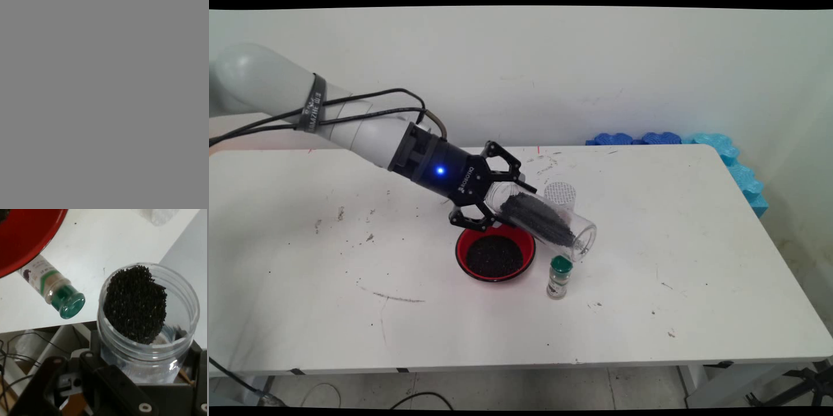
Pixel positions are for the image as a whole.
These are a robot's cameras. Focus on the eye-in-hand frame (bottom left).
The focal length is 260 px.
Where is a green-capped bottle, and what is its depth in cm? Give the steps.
Position in the image: (56, 288)
Opposite edges: (42, 296), (63, 276)
Span in the image = √((63 - 42)² + (296 - 276)²) = 29 px
Actual span ≈ 3.4 cm
Distance = focal length × actual span / span in the image = 260 × 3.4 / 29 = 30.5 cm
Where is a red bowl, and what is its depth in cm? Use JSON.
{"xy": [10, 252], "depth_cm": 25.1}
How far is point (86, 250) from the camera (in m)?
0.43
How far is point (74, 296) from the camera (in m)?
0.29
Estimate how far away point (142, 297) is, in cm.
17.6
